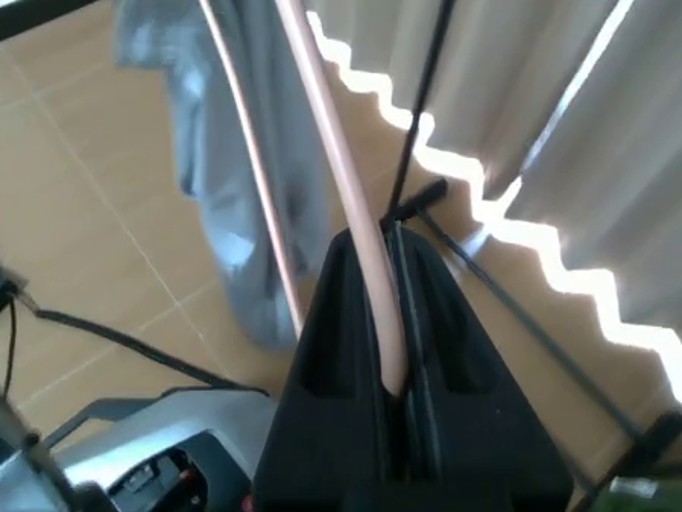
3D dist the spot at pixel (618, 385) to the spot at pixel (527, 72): 69.7cm.
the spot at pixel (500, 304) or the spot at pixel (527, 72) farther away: The spot at pixel (500, 304).
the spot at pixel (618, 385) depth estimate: 106.3cm.
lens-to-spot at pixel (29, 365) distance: 108.5cm.
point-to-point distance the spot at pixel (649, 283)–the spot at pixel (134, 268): 115.0cm.
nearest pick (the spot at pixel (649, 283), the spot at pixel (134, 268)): The spot at pixel (649, 283).
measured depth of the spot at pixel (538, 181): 109.5cm.
